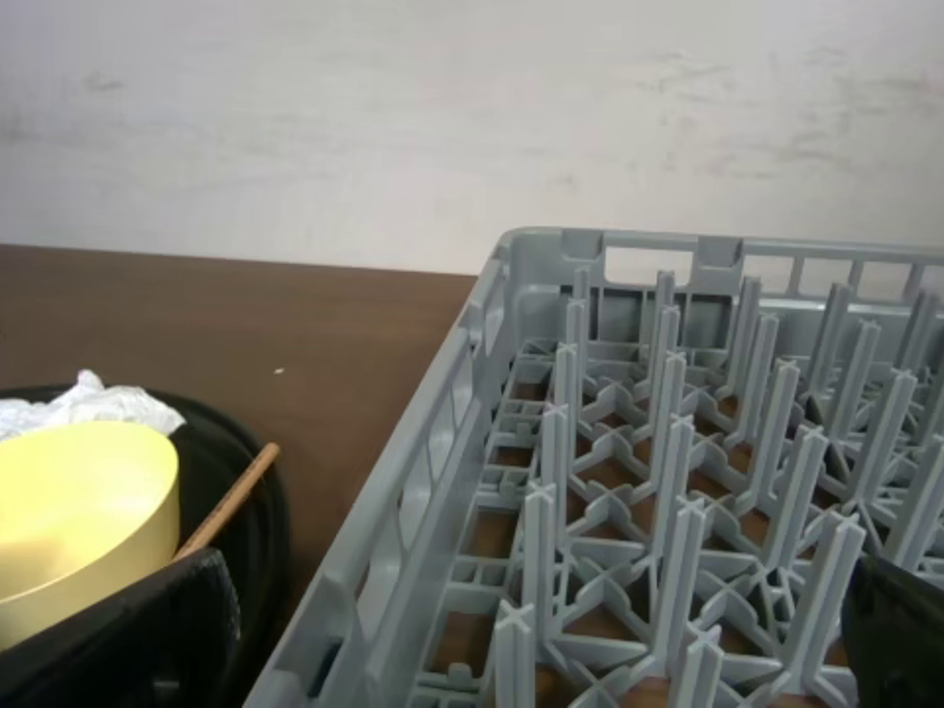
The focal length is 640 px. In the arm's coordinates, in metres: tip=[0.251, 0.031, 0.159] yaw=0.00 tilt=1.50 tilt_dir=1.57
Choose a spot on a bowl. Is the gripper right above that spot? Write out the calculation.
Bowl: at (44, 518)
Spot straight below the gripper: below the picture
Offset right in the picture: about -0.253 m
Offset up in the picture: about 0.176 m
Picture right, in the arm's axes = (cos(yaw), sin(yaw)) = (cos(0.00), sin(0.00)) = (1.000, 0.000)
Picture up, in the arm's axes = (-sin(yaw), cos(yaw)) = (0.000, 1.000)
Move = offset right * picture right + offset up * picture up = -0.253 * (1.000, 0.000) + 0.176 * (0.000, 1.000) = (-0.253, 0.176) m
New position = tip + move = (0.251, 0.031) + (-0.253, 0.176) = (-0.002, 0.207) m
Length of the move = sqrt((-0.253)^2 + 0.176^2) = 0.308 m
Lined up (within 0.02 m)? 0.308 >= 0.02, so no
